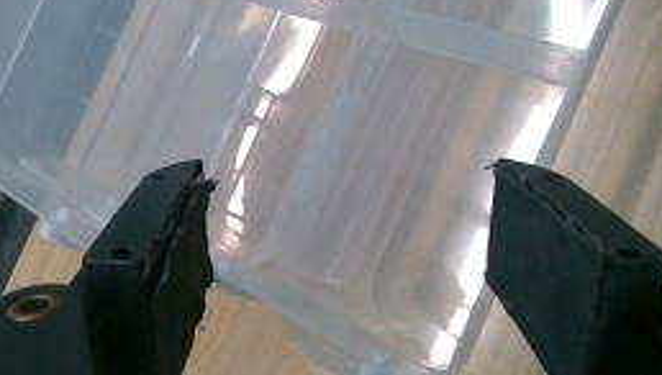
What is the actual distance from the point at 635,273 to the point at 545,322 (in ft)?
0.062

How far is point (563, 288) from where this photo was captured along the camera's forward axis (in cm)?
8.3

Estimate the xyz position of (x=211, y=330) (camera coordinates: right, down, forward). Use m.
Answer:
(-0.075, 0.088, 0.345)

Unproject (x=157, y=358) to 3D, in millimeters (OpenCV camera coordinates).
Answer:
(-23, 23, 74)

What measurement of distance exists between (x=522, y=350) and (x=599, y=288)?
22.1 centimetres

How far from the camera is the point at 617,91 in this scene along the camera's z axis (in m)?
0.284

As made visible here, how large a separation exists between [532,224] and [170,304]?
57 millimetres

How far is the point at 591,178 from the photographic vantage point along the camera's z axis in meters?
0.281

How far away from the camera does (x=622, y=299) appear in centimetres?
7.4

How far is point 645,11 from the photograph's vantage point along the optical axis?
0.939ft

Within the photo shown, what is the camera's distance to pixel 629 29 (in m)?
0.287

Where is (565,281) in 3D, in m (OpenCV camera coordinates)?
(0.033, 0.013, 0.082)

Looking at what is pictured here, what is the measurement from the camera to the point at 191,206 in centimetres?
8.8

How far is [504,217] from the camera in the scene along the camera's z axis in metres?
0.101

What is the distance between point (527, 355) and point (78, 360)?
257 mm

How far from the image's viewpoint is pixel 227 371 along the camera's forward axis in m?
0.335
